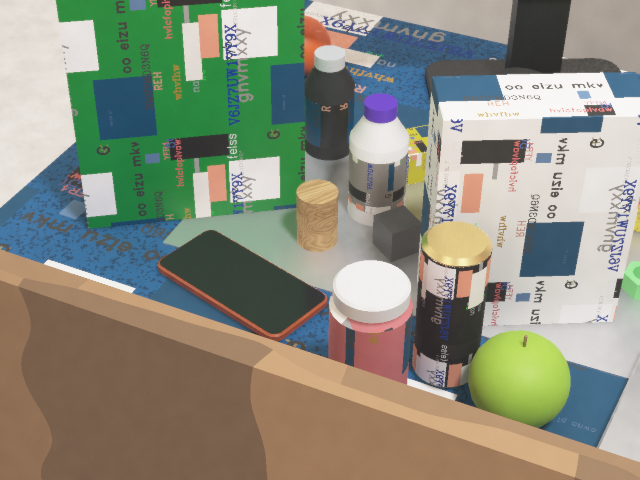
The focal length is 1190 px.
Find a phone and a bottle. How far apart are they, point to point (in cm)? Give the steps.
Phone: at (243, 285), depth ≈ 103.6 cm
Bottle: at (329, 105), depth ≈ 116.1 cm
Difference in the image plane ≈ 18.7 cm
Depth difference = 116.1 - 103.6 = 12.5 cm
Distance = sqrt(difference in the image plane^2 + depth difference^2) = sqrt(18.7^2 + 12.5^2) = 22.5 cm
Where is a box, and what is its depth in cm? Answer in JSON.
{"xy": [539, 186], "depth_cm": 92.0}
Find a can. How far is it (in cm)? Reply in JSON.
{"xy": [450, 302], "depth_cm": 89.2}
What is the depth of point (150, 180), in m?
1.088
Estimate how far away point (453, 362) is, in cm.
93.1
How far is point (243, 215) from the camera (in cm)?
112.8
